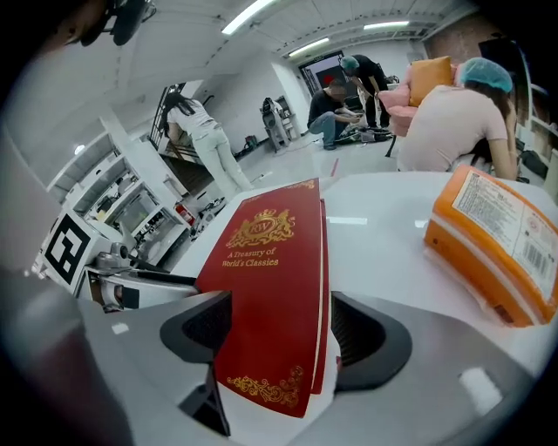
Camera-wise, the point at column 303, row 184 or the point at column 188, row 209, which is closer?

the point at column 303, row 184

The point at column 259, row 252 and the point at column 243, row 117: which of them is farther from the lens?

The point at column 243, row 117 is farther.

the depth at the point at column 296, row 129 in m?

Somewhere near 3.18 meters.

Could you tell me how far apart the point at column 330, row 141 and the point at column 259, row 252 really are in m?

Close to 2.04 meters.

